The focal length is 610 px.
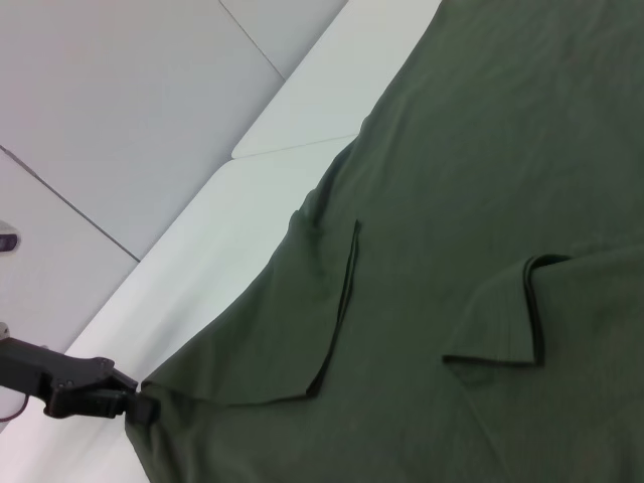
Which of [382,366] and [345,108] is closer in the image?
[382,366]

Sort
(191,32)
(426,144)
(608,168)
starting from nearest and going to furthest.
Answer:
(608,168) → (426,144) → (191,32)

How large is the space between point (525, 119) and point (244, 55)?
24.81 inches

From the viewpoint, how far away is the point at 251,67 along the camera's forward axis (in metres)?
1.01

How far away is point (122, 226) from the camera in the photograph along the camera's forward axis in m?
0.89

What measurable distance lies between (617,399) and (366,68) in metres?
0.63

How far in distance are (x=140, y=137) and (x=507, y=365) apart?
2.379 ft

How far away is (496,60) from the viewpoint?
587 millimetres

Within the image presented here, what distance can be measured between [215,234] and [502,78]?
40.1 cm

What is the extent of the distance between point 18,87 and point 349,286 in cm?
58.4

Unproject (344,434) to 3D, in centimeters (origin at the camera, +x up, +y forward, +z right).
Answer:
(-11.7, 37.5, 1.0)

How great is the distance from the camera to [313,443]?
15.25 inches

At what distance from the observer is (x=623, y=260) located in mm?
309

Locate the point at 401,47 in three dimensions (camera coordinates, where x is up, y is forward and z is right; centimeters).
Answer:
(25.1, 78.6, 9.5)

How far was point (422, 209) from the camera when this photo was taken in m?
0.49

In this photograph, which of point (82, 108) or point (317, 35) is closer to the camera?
point (82, 108)

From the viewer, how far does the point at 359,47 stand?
0.90 m

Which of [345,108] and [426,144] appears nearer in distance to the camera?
[426,144]

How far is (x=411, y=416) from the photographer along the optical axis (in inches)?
13.76

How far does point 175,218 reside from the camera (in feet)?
3.08

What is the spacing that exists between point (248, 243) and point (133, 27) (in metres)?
0.42

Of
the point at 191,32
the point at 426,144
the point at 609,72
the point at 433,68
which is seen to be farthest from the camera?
the point at 191,32

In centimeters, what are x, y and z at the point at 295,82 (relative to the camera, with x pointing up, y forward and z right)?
(26.4, 99.9, -5.3)
